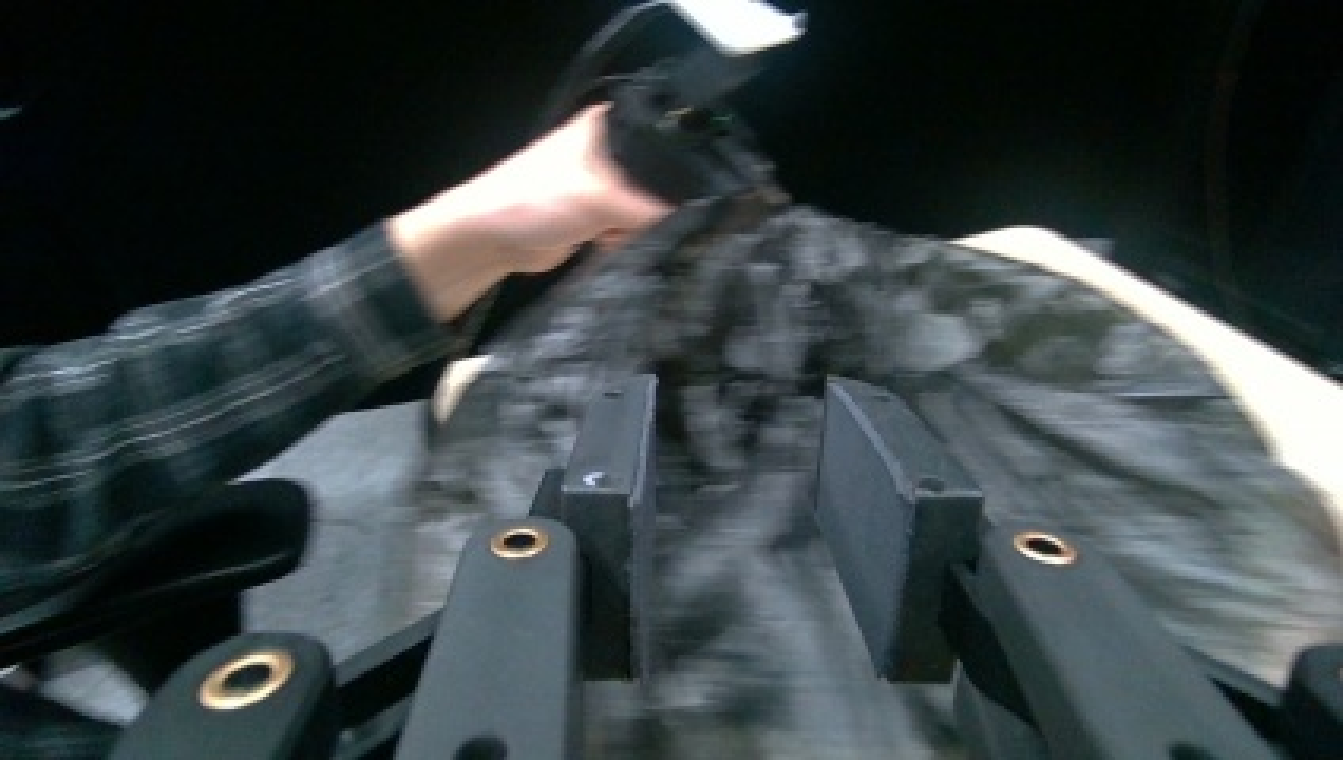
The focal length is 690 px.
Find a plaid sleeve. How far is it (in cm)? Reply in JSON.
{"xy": [150, 406], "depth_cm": 33.9}
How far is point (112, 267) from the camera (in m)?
1.11
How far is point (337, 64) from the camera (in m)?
1.02
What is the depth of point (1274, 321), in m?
1.44
